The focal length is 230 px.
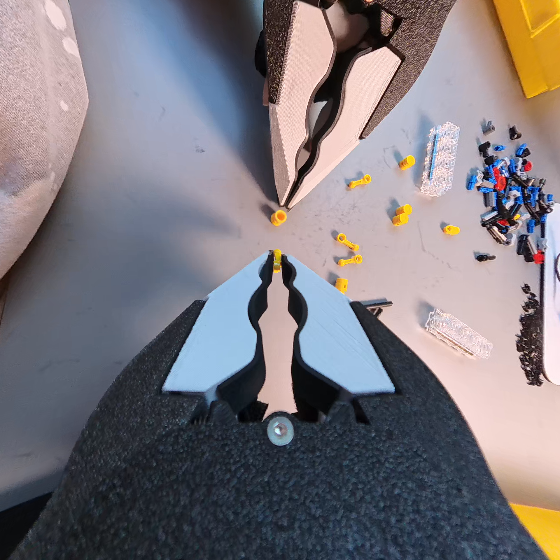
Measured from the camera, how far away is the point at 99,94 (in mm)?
153

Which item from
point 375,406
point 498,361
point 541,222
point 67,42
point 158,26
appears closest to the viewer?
point 375,406

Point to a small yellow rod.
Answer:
(277, 260)

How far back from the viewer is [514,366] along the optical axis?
26.7cm

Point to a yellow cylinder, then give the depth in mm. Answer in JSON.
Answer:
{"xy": [278, 217], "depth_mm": 185}

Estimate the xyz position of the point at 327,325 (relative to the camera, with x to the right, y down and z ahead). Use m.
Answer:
(0.017, 0.016, 0.085)

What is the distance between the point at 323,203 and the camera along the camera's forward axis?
202 mm

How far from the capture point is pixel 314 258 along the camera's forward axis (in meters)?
0.20

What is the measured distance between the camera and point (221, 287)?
104mm

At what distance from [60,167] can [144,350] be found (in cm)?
13.0

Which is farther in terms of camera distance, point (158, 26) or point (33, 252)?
point (158, 26)

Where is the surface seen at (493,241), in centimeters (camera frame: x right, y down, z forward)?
(24.2, -4.4, 26.7)

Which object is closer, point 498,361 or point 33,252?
point 33,252

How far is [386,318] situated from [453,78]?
0.28 metres

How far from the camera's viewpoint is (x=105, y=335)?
14.8 centimetres

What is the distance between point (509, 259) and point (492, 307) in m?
0.06

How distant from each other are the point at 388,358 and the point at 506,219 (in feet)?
1.02

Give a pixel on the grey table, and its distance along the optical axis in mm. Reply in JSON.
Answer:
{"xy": [151, 212], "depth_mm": 160}

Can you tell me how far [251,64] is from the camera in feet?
0.61

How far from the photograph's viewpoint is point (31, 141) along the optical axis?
113 mm
